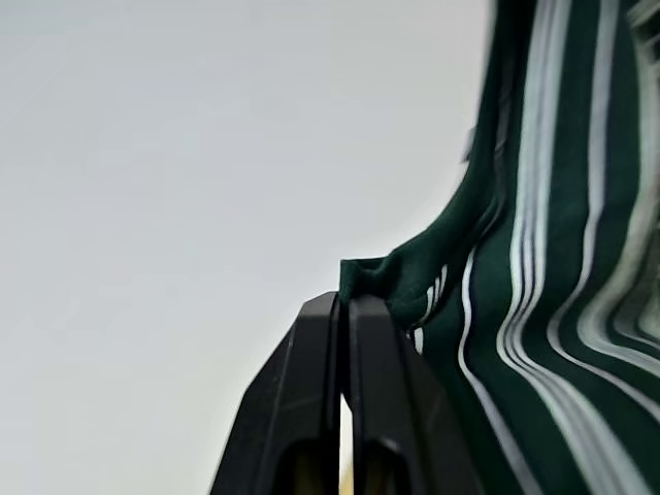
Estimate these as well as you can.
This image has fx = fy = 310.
In this image, the depth of the point at 292,367 is roughly 6 centimetres.
The point at 308,367 sits 6 centimetres from the camera.
Relative to the camera, the point at 288,362 sits at a depth of 7 centimetres.
Looking through the camera, the point at 360,355 is about 7 centimetres away.
From the lens, the point at 303,342 is about 7 centimetres away.
